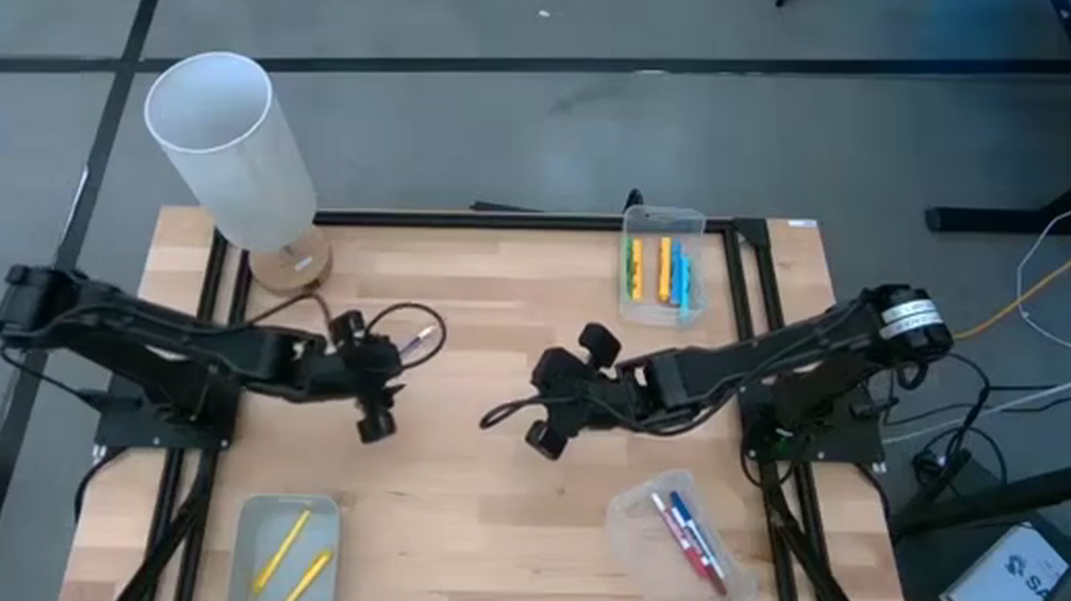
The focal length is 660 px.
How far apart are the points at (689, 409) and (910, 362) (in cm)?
22.3
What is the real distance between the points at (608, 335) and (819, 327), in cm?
26.8
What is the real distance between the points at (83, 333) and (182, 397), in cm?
21.3
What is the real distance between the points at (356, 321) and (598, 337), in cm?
32.9
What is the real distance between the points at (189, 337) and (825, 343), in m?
0.673
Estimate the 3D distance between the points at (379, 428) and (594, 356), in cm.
30.3
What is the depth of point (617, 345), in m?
0.884
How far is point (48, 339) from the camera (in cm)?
69.3
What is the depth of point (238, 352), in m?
0.746
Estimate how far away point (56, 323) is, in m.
0.679
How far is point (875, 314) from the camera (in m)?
0.711
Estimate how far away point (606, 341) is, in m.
0.872
